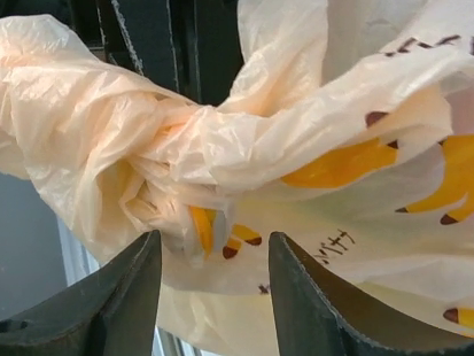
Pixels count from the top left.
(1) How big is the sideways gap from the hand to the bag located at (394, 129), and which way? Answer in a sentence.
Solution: Measured sideways from the fingers, the position of the bag located at (394, 129) is 4.5 cm to the right.
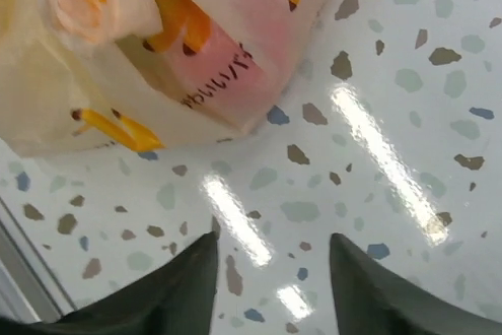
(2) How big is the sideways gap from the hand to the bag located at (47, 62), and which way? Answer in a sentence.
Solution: Measured sideways from the fingers, the position of the bag located at (47, 62) is 11.7 cm to the left.
